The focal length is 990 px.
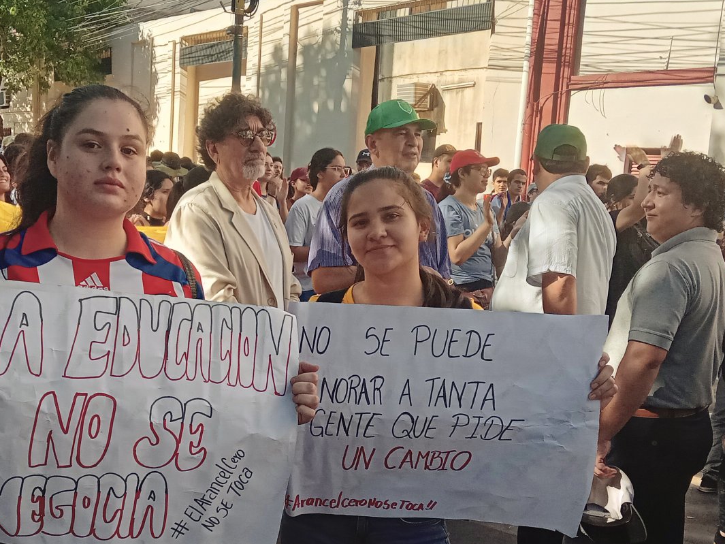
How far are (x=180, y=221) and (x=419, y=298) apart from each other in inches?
49.5

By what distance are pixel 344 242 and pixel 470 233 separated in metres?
3.69

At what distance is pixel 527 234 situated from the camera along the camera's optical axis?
4465 mm

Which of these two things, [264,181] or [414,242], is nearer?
[414,242]

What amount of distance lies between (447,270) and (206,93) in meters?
21.5

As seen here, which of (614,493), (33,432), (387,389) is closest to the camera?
(33,432)

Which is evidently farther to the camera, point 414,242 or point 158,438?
point 414,242

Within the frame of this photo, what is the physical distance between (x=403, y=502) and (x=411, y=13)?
1742 centimetres

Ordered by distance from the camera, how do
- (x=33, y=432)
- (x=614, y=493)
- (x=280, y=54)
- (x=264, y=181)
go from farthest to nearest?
(x=280, y=54)
(x=264, y=181)
(x=614, y=493)
(x=33, y=432)

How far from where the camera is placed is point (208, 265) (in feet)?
11.7

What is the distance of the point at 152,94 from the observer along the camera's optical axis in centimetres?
2590

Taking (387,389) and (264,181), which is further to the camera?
(264,181)

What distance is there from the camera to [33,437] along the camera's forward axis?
206 centimetres

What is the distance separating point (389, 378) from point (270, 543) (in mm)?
547

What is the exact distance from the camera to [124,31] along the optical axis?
27.0m

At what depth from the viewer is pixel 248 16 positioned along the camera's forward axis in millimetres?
22620

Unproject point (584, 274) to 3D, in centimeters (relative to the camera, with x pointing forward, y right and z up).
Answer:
(439, 97, -1)

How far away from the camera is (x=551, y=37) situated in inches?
662

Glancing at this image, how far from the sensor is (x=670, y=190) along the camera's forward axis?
3.62m

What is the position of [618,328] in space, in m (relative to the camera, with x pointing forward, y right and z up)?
(3.84, 0.98, -0.22)

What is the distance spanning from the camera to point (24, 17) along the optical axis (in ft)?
79.8

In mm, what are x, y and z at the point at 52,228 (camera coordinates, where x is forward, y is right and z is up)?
(2268, -720, 101)

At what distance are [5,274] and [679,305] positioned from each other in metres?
2.24
